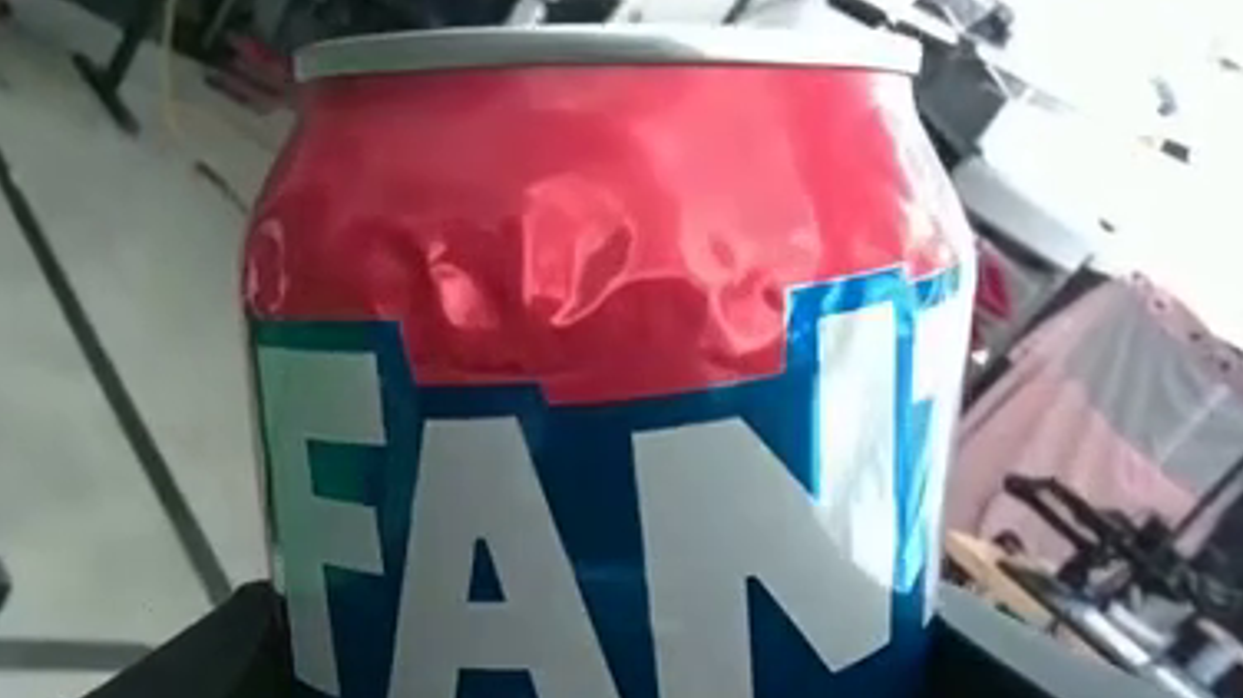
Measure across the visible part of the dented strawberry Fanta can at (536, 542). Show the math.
Real size ≈ 5.5 cm
Opposite edges: (269, 542), (937, 542)
Apparent size = 937 − 269 = 668 px
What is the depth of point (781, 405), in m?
0.077
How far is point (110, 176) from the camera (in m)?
3.764
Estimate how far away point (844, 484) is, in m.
0.081
